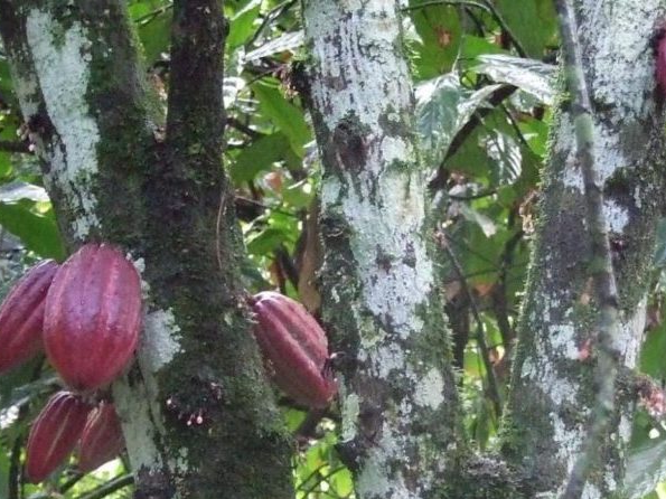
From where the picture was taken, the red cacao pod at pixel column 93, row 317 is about two hundred thirteen centimetres away.
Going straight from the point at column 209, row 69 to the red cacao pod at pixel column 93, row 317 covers thirty-three centimetres.
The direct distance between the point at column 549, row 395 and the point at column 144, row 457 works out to forty-seven centimetres.
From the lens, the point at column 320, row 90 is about two hundred eighteen centimetres away.
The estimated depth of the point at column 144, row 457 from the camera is two hundred eighteen centimetres.
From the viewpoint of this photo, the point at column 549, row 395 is two hundred fourteen centimetres away.
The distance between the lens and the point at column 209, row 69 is two hundred twenty-one centimetres.
